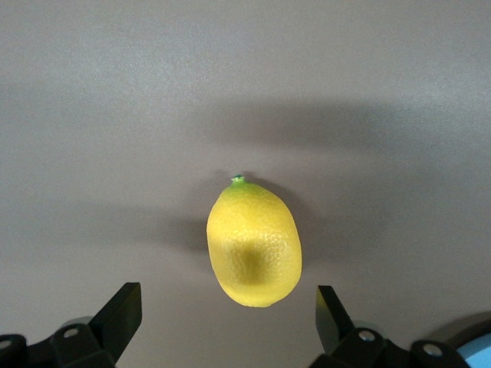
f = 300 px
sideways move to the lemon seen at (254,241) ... Right 0.014 m.
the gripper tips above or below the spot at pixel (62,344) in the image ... Above.
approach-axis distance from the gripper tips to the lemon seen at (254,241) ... 0.021 m.
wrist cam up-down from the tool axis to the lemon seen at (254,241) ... Up 0.027 m.
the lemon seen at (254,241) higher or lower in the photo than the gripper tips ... Higher.
